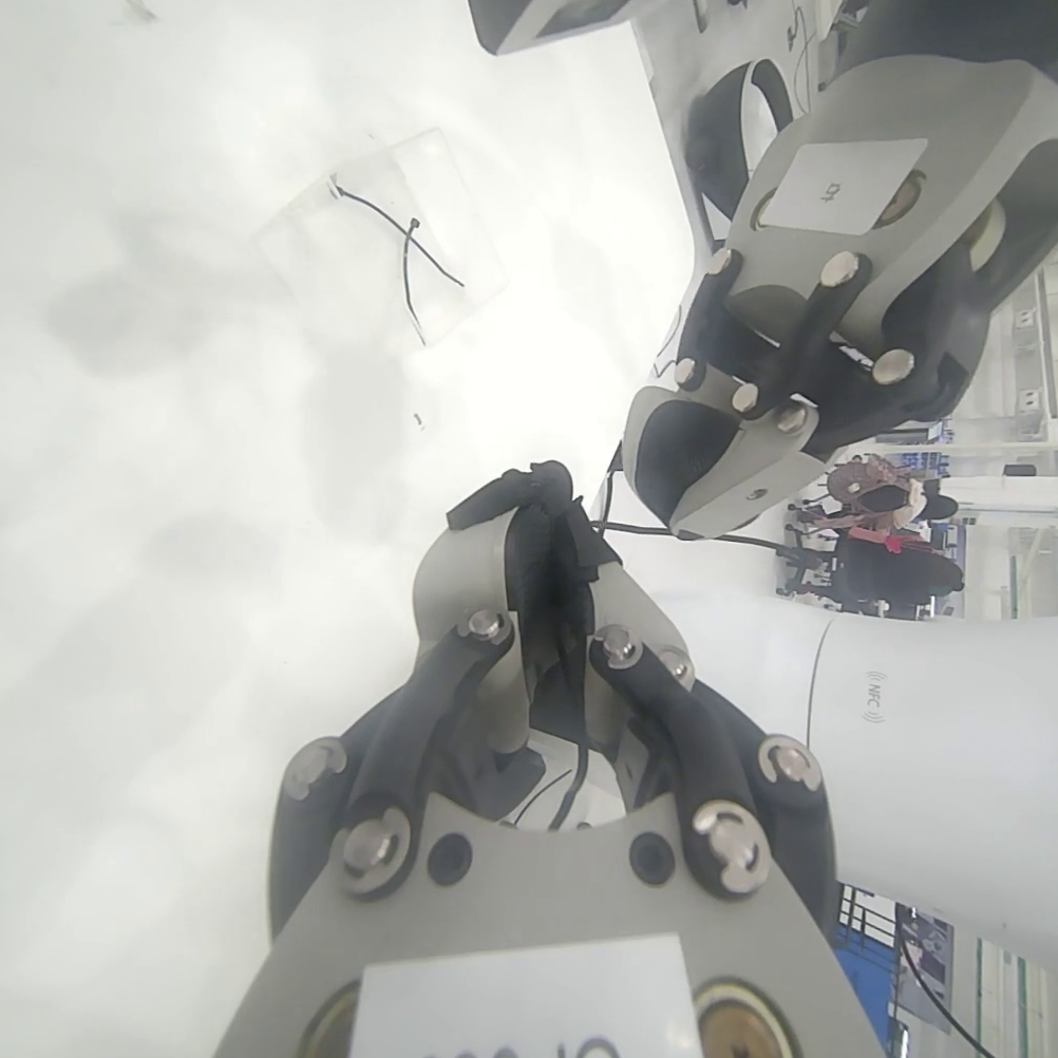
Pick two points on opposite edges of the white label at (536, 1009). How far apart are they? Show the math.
Real size ~ 3.5 cm
Opposite edges: (358, 1009), (693, 1009)
Size in the image = 693 - 358 = 335 px
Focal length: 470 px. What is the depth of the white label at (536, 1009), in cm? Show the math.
Distance from the camera = focal length * real size / size in the image = 470 * 3.5 / 335 = 4.9 cm
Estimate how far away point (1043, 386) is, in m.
4.339
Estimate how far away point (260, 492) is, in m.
0.251
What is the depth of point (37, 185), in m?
0.184
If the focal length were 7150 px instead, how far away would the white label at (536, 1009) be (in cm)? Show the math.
Distance from the camera = focal length * real size / size in the image = 7150 * 3.5 / 335 = 74.7 cm
